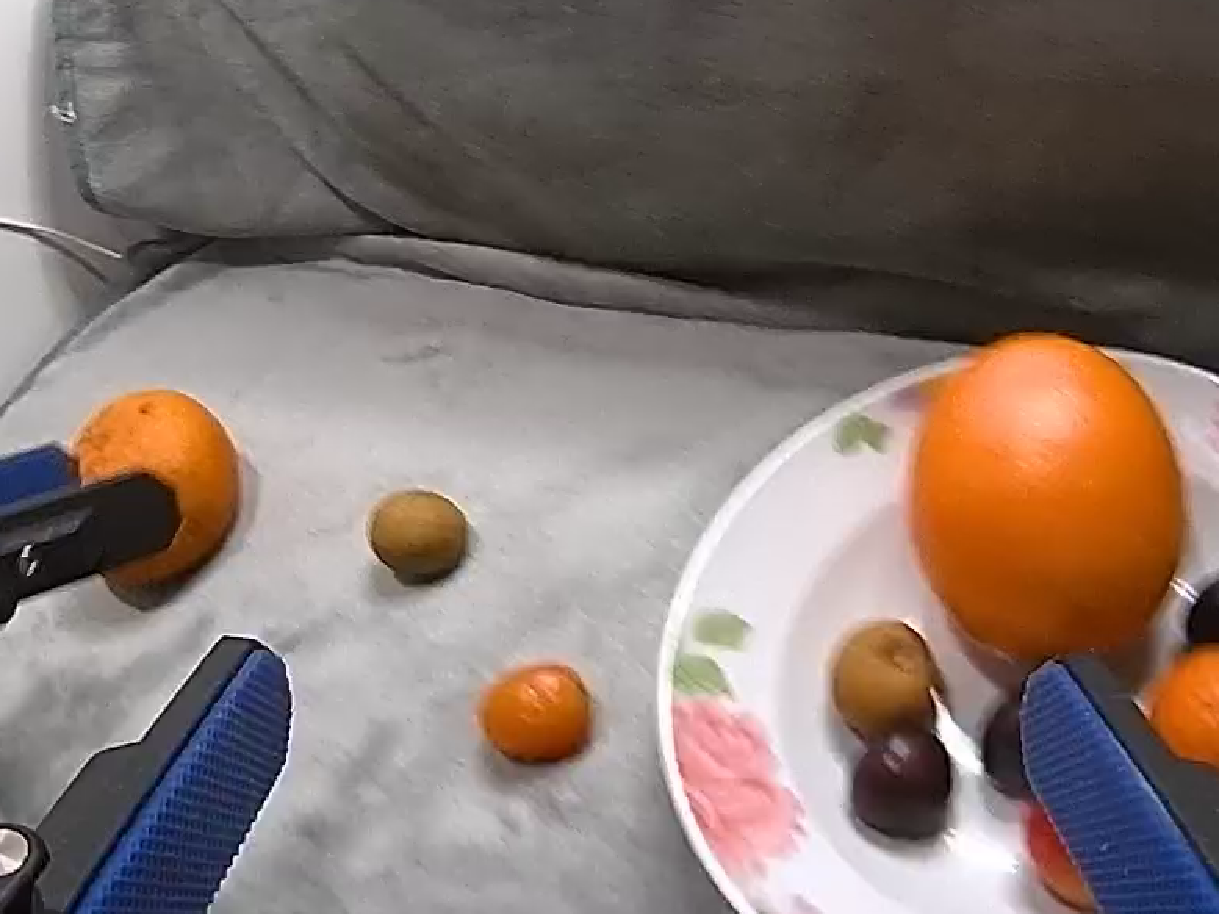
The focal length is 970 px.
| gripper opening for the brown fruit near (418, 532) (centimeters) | 3 |
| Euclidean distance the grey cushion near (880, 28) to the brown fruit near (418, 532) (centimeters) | 19 |
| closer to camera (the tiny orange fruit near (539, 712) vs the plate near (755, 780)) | plate |
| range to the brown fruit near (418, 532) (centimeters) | 28 |
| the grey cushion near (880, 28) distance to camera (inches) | 9 |
